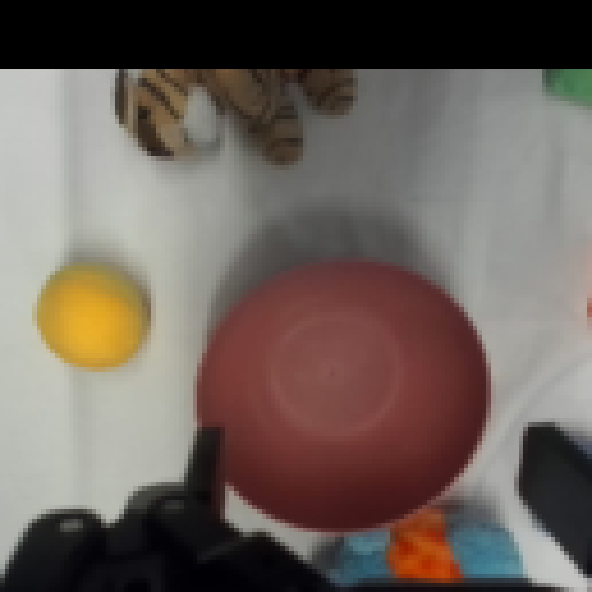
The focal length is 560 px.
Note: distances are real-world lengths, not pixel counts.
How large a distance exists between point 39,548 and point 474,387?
29.3 cm

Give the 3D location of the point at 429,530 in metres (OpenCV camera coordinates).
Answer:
(0.090, 0.158, 0.360)

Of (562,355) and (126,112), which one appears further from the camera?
(562,355)

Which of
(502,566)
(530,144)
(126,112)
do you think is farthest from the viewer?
(530,144)

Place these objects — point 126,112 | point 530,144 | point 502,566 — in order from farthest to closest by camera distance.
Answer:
point 530,144 → point 502,566 → point 126,112

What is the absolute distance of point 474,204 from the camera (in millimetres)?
371

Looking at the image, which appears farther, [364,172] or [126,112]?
[364,172]

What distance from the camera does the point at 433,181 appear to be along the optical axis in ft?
1.205

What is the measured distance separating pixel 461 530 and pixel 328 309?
0.171 metres

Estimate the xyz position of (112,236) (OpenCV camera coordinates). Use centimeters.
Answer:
(-12.1, -3.9, 36.9)

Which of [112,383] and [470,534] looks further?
[112,383]

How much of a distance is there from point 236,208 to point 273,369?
0.109 meters

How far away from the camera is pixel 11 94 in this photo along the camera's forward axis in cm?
35.5

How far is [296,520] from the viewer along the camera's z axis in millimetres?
345

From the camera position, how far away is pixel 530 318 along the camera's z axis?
38.2 centimetres

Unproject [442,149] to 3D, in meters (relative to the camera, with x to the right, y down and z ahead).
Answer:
(0.091, -0.091, 0.365)

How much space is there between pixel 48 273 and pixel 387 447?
260 mm

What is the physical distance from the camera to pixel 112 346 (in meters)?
0.327

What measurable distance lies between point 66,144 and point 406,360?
0.853 ft

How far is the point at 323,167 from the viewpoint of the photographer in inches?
14.36

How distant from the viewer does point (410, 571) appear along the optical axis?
0.350 meters

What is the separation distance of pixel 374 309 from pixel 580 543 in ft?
0.830

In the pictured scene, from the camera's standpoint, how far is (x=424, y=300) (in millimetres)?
336
